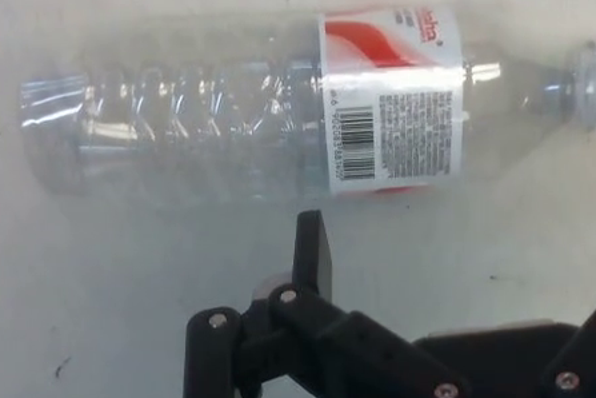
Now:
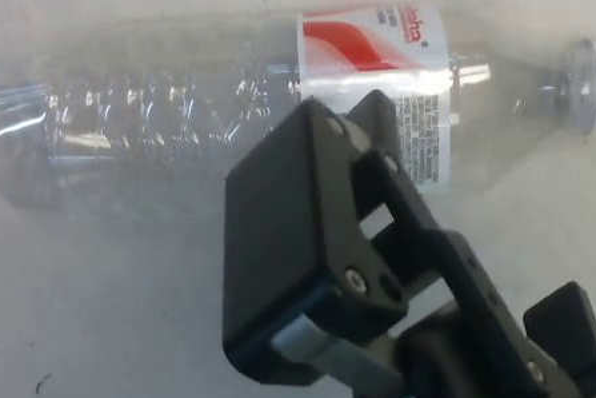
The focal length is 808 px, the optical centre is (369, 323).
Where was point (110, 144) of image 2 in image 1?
[136, 136]
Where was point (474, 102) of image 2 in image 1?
[484, 99]
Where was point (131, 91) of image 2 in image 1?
[163, 84]
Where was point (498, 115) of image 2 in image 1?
[507, 111]
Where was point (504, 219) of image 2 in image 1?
[511, 212]
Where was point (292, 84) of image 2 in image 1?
[315, 80]
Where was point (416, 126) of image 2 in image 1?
[430, 120]
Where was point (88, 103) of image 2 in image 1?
[123, 95]
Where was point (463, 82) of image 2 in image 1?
[475, 79]
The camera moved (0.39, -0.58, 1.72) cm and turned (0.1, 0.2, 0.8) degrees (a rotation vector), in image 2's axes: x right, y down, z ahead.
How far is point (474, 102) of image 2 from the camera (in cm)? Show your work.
In image 1: (484, 99)
Lens distortion: small
With the camera's turn undone = (484, 99) rotated by (-0.1, -0.2, -0.8) degrees = (478, 99)
Disparity in x = 478 - 474 = 4 px, too small to triangulate
Depth by eye: about 27.0 cm
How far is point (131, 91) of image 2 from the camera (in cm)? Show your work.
In image 1: (163, 84)
Lens distortion: small
With the camera's turn undone = (163, 84) rotated by (-0.1, -0.2, -0.8) degrees = (157, 88)
Disparity in x = 157 - 131 = 26 px
Pixels from centre = 157 - 369 = -212 px
Depth = (focal length * move right - pixels from centre * move ahead) / disparity = (808 * 0.39 - (-212) * 1.72) / 26 = (315.12 - (-364.64)) / 26 = 679.76 / 26 = 26.1 cm
